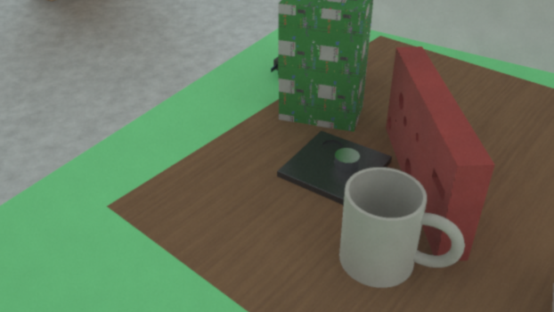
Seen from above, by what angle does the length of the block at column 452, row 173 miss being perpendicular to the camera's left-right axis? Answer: 2°
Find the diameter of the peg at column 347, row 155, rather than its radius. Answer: 2.7 centimeters
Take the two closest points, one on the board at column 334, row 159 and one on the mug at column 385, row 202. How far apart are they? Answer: 3.3 centimeters
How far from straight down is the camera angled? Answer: 53°
